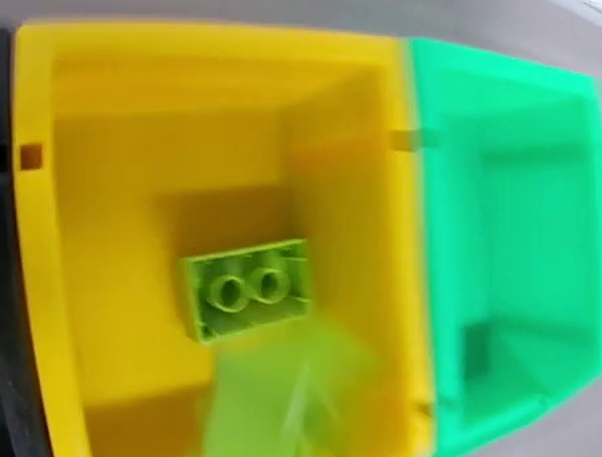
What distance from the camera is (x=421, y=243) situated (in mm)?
175

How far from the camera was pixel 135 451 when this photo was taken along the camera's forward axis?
0.659 ft

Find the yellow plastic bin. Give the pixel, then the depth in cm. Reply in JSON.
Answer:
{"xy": [83, 100], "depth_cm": 17.2}

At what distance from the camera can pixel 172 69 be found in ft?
0.509

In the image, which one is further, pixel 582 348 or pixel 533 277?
pixel 533 277

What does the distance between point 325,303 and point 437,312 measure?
0.050 metres

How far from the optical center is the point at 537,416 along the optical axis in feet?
0.870

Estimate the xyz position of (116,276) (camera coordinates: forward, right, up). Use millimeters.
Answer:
(202, -69, -17)

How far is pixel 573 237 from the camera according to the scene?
0.244 m

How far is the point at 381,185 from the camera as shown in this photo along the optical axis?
0.178 meters

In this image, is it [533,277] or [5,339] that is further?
[533,277]

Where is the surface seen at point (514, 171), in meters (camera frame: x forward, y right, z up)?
(0.270, 0.109, 0.031)

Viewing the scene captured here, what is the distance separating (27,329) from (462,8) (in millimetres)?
281

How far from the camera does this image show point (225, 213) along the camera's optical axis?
0.734 ft

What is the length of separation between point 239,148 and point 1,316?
12.9cm

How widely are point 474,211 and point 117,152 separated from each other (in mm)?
184

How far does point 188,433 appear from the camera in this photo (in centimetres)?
21.3

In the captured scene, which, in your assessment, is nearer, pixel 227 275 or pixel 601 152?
pixel 227 275
